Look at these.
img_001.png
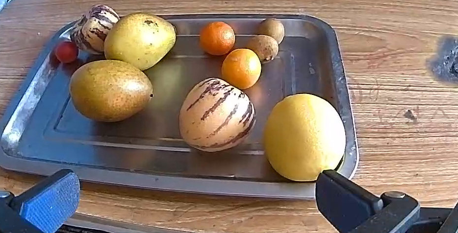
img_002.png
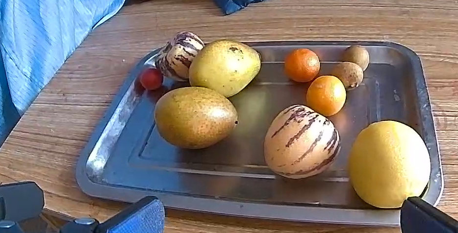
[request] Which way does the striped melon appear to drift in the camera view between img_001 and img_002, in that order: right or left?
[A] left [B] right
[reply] B
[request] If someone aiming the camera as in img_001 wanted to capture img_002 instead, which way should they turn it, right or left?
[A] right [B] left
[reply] B
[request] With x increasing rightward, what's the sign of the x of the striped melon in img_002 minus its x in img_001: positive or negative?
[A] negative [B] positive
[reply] B
